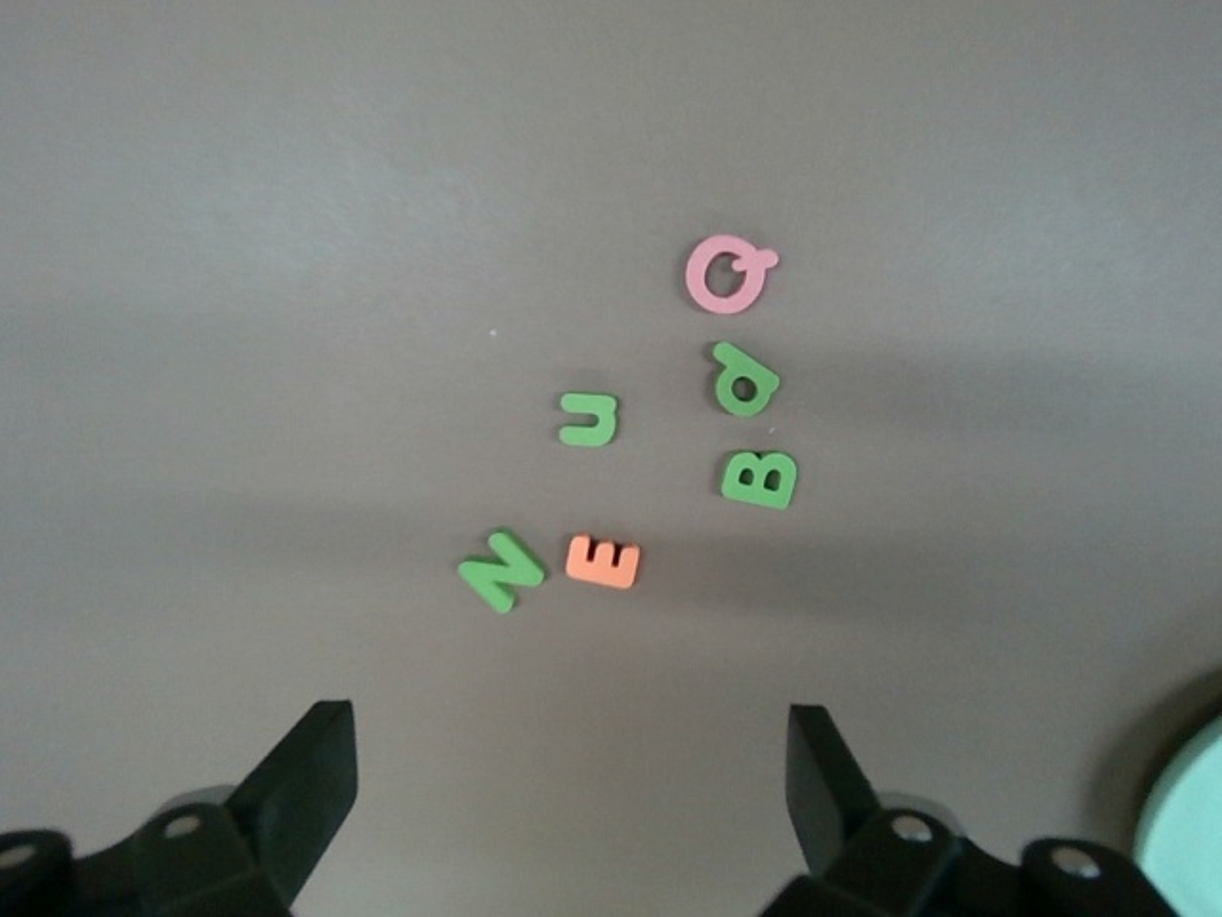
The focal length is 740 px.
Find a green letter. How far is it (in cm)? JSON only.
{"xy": [516, 568], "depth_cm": 34.3}
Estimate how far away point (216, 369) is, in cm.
33.3
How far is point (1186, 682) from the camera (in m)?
0.36
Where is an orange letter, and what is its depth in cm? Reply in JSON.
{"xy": [596, 562], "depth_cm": 34.1}
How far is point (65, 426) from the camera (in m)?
0.34
